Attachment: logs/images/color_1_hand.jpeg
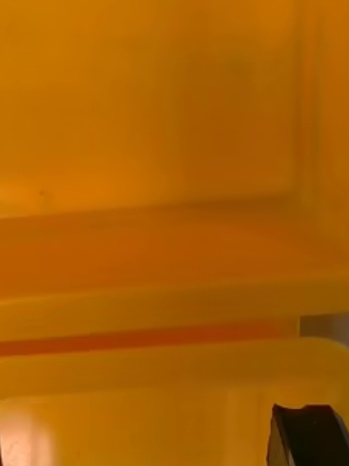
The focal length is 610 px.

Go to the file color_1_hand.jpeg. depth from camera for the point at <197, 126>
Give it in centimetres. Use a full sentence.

The point at <197, 126> has a depth from the camera of 24.9 cm.

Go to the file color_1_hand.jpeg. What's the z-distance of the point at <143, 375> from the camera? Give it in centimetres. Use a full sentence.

From where the picture was taken, the point at <143, 375> is about 21.1 cm away.

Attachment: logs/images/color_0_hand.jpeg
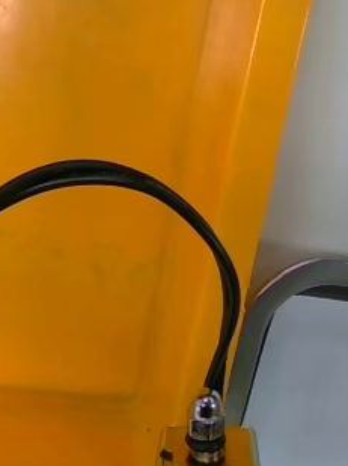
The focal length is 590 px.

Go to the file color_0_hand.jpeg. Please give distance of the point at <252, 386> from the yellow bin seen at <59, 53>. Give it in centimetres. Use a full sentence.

The Euclidean distance from the point at <252, 386> to the yellow bin seen at <59, 53> measures 16.5 cm.

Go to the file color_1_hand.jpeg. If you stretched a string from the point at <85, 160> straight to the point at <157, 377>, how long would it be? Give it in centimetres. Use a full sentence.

The actual distance between the point at <85, 160> and the point at <157, 377> is close to 9.0 cm.

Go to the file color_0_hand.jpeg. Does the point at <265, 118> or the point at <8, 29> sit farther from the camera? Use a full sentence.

As for the point at <265, 118> and the point at <8, 29>, the farther away is the point at <8, 29>.

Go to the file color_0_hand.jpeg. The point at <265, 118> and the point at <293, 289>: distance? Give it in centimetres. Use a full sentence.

The point at <265, 118> and the point at <293, 289> are 8.1 cm apart.

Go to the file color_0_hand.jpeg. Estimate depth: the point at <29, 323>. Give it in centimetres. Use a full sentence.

The camera sees the point at <29, 323> at a depth of 25.4 cm.

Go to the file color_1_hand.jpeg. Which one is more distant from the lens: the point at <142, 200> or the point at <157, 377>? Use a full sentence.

Between the point at <142, 200> and the point at <157, 377>, the greater distance from the camera belongs to the point at <142, 200>.

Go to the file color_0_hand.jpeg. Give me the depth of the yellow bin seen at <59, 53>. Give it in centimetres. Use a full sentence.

The camera's distance to the yellow bin seen at <59, 53> comes out to 22.9 cm.

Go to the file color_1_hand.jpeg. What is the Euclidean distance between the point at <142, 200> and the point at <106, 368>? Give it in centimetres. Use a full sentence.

The 3D distance between the point at <142, 200> and the point at <106, 368> comes to 7.7 cm.

